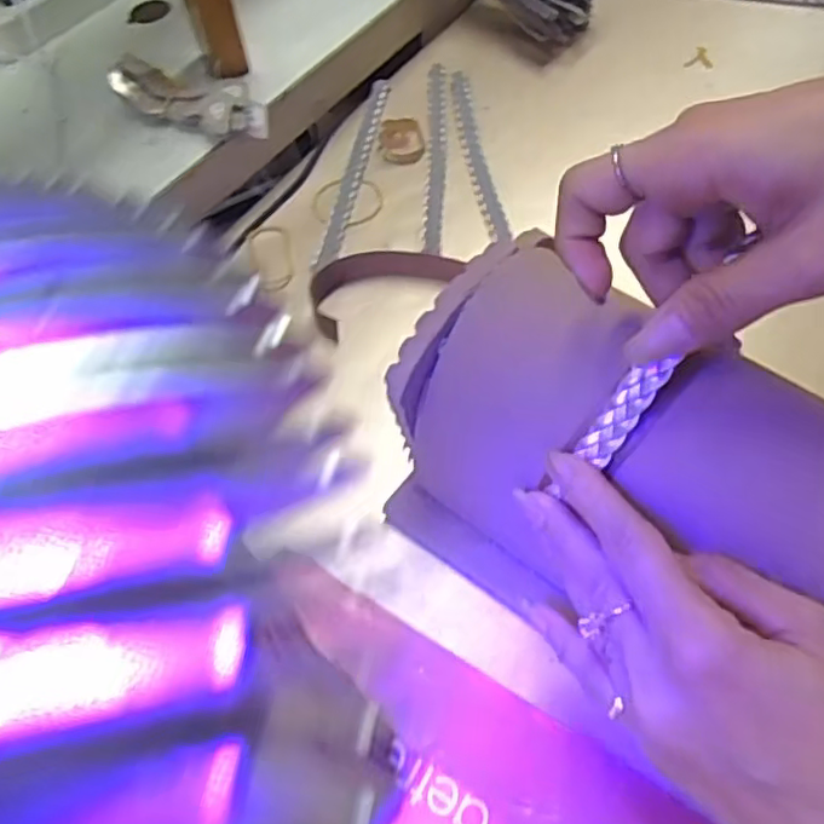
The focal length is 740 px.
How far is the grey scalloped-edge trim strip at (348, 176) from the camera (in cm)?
50.9
